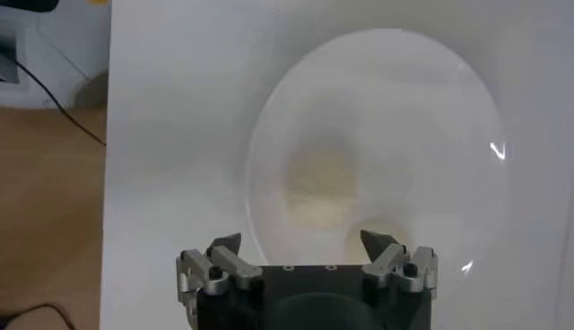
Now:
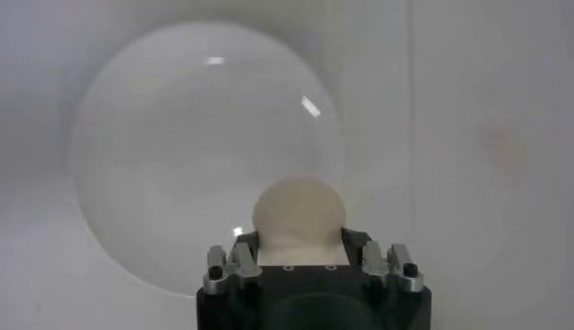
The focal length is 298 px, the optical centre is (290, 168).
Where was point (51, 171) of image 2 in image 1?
[220, 160]
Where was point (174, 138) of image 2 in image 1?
[336, 144]
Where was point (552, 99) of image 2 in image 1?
out of view
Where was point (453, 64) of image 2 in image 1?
out of view
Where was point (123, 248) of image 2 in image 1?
[270, 251]
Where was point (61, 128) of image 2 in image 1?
[237, 118]
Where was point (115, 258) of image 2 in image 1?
[262, 259]
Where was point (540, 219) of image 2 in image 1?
out of view
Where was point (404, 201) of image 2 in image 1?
[558, 253]
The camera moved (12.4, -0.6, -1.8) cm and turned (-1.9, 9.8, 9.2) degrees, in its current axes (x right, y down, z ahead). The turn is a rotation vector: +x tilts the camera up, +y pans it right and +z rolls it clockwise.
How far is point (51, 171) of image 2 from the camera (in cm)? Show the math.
In image 1: (220, 160)
Lens distortion: small
Without the rotation = (220, 160) rotated by (1.9, -9.8, -9.2) degrees = (162, 166)
Parallax in x = 162 - 51 = 111 px
Pixels from centre = 162 - 290 = -128 px
Depth = (focal length * move right - pixels from centre * move ahead) / parallax = (298 * 12.4 - (-128) * (-1.8)) / 111 = (3695.2 - 230.4) / 111 = 3464.8 / 111 = 31.2 cm
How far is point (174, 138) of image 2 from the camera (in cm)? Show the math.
In image 1: (336, 144)
Lens distortion: small
Without the rotation = (336, 144) rotated by (1.9, -9.8, -9.2) degrees = (280, 131)
Parallax in x = 280 - 174 = 106 px
Pixels from centre = 280 - 290 = -10 px
Depth = (focal length * move right - pixels from centre * move ahead) / parallax = (298 * 12.4 - (-10) * (-1.8)) / 106 = (3695.2 - 18) / 106 = 3677.2 / 106 = 34.7 cm
